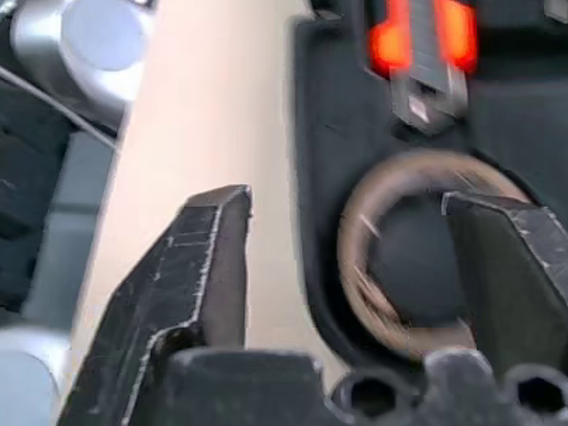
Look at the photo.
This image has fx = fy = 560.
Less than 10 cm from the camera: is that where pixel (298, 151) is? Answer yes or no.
no
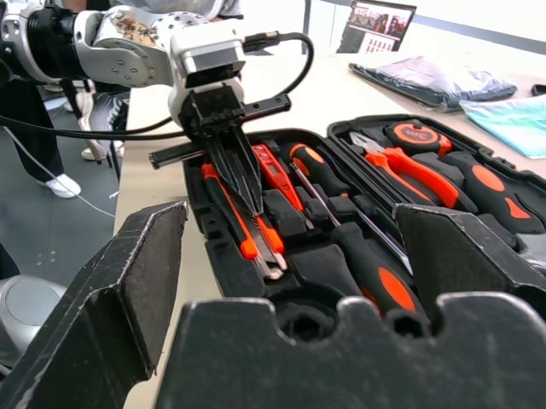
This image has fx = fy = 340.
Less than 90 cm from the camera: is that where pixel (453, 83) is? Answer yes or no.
yes
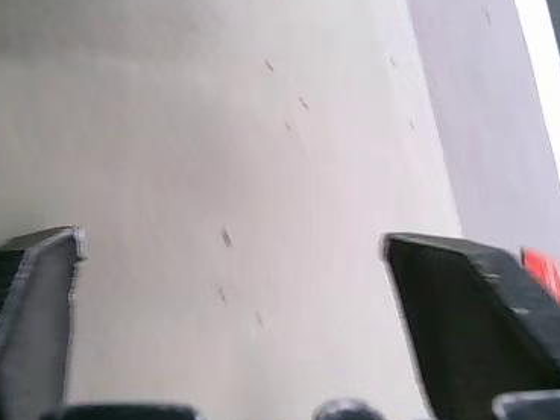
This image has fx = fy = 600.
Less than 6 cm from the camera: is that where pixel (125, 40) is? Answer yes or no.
no
